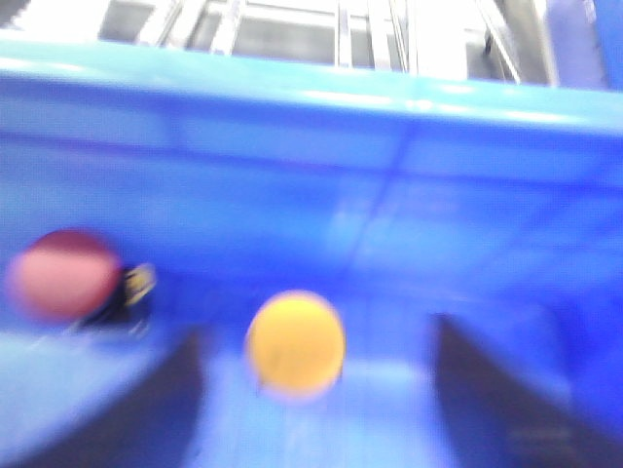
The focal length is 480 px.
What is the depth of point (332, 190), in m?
0.17
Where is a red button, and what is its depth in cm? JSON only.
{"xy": [63, 276], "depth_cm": 18.7}
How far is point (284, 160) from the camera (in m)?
0.15
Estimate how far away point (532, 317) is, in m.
0.27
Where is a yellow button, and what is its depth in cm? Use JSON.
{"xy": [294, 343], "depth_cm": 18.4}
